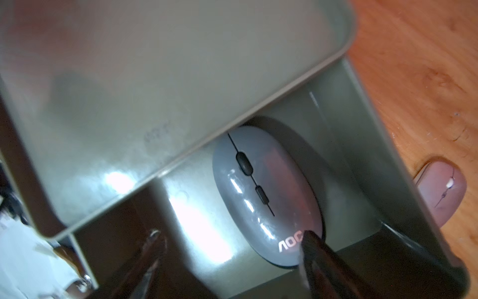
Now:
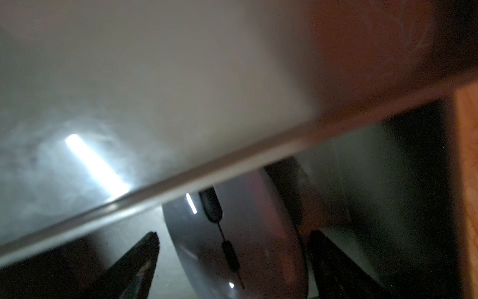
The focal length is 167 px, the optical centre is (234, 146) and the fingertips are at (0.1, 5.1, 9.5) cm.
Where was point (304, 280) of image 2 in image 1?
[318, 215]
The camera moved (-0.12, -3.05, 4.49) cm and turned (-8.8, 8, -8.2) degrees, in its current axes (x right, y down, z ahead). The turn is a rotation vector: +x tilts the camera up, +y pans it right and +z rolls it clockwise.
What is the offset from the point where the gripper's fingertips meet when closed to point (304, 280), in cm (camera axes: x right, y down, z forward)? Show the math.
Match in image 1: (318, 215)
Lens distortion: small
With the camera's turn undone = (318, 215) rotated by (8.8, -8, 8.2) degrees = (279, 192)
Shift in y = 192 - 280 = -88 px
Pixels from centre = 192 - 146 = 46 px
Depth = (focal length * move down - pixels from centre * move ahead) / shift = (167 * (-3.05) - 46 * 4.49) / (-88) = (-509.35 - 206.54) / (-88) = -715.89 / (-88) = 8.1 cm
Right of the camera ≈ 3.4 cm
Down from the camera ≈ 6.1 cm
Offset = (right, down, depth) - fingertips = (3.4, 6.1, 8.1) - (0.1, 5.1, 9.5) = (3.3, 1.0, -1.4) cm
If I closed now, would that point be between the fingertips? maybe
